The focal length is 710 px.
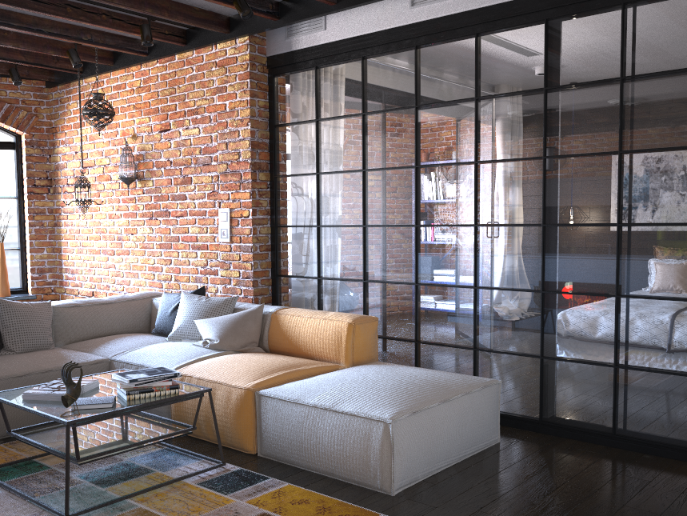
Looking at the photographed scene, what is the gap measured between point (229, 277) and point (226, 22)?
1.88 m

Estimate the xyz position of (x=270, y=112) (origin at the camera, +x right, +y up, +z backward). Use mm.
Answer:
(-546, 1090, -5347)

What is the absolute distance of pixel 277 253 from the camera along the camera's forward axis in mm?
5386

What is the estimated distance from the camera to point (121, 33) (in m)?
5.67

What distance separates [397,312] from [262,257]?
122 cm

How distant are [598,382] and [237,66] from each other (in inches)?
131

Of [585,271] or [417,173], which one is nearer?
[585,271]

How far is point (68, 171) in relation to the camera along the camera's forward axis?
6923 mm

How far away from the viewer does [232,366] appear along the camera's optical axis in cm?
403

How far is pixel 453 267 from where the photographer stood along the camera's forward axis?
4397 millimetres

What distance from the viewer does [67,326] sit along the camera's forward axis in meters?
5.02

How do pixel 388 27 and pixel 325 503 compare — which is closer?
pixel 325 503

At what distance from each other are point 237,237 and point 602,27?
2.89 metres

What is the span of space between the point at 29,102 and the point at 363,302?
429 centimetres

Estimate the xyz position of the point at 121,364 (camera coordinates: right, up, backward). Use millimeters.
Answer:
(-1392, -669, -4426)

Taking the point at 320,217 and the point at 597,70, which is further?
the point at 320,217

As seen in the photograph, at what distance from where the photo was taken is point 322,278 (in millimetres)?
5082

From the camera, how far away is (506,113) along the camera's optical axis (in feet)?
13.5

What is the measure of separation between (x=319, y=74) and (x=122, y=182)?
2.30 metres

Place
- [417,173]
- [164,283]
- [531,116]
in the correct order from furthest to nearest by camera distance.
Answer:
[164,283]
[417,173]
[531,116]

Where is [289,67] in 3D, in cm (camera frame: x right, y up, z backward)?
(-39, 138, -520)

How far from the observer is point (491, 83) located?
4.18 meters

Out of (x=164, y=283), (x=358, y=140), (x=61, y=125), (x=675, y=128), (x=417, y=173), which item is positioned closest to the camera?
(x=675, y=128)
